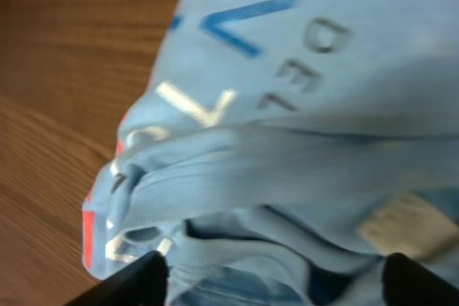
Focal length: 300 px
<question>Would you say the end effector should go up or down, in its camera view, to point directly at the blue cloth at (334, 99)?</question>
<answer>up</answer>
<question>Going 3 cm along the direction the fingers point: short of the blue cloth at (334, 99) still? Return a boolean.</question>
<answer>True</answer>
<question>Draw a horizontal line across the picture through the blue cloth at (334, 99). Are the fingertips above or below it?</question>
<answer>Below</answer>
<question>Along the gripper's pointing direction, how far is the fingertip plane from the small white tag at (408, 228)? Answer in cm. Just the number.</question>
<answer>1.6</answer>
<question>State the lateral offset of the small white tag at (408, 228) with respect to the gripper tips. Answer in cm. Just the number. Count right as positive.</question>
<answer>4.8</answer>
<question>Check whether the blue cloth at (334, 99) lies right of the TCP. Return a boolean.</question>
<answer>True</answer>
